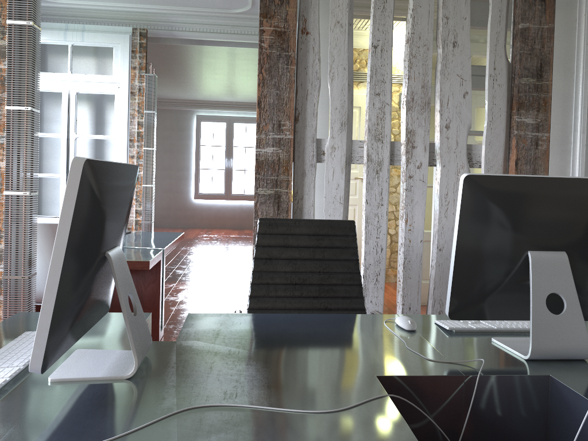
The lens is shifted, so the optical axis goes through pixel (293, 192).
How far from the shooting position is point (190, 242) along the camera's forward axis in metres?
9.33

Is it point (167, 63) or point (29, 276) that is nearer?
point (29, 276)

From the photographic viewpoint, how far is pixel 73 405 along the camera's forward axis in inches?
39.0

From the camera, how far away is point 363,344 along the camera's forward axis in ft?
4.66

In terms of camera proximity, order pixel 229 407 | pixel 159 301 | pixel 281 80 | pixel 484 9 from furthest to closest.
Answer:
pixel 484 9 → pixel 159 301 → pixel 281 80 → pixel 229 407

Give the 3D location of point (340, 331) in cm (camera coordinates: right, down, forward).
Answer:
(14, 42, 153)

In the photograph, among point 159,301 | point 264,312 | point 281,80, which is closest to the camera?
point 264,312

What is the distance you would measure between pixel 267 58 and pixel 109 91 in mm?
3609

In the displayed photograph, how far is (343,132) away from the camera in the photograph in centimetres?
249

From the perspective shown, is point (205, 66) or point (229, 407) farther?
point (205, 66)

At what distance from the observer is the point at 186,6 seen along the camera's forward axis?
5393 mm

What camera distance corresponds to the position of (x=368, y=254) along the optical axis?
8.24ft

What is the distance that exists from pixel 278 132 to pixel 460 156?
921 mm

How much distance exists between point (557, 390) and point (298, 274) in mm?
1100

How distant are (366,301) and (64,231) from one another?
182 cm

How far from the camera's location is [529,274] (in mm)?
1400

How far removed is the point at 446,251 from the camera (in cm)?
255

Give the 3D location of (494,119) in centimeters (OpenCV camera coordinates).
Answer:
(100, -36, 255)

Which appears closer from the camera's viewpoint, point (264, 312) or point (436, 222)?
point (264, 312)

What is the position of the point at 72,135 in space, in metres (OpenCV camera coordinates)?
(-2.37, -0.61, 5.44)

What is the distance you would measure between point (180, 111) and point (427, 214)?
6584mm

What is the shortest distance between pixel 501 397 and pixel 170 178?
37.1 feet

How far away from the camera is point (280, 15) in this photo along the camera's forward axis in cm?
240
